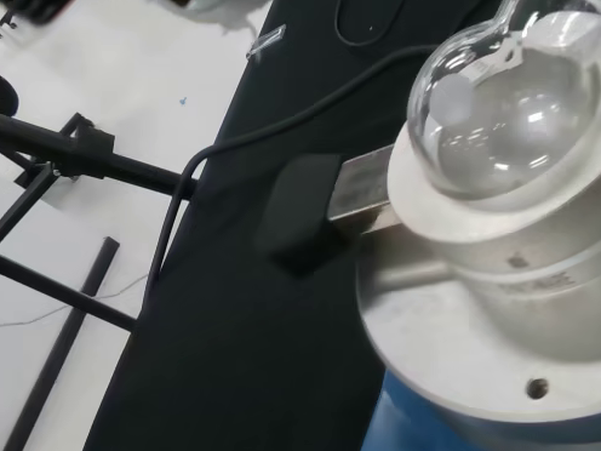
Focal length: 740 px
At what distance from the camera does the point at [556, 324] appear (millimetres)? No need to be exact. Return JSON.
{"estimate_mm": 184}
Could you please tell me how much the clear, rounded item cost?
The photo can't show its price.
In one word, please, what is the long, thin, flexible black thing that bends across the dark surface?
Cable
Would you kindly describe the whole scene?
A clear, rounded vessel sits in a pale, round metallic device with a blue lower part, at the right of a black surface. A dark cable runs across that surface. To the left, black bars can be seen against a pale floor.
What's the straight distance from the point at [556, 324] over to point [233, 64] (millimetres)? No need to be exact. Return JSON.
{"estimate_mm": 2895}
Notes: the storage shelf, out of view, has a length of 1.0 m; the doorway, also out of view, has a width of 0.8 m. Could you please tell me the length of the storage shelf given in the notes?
It is 1.0 m.
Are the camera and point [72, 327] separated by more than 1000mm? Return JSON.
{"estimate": true}
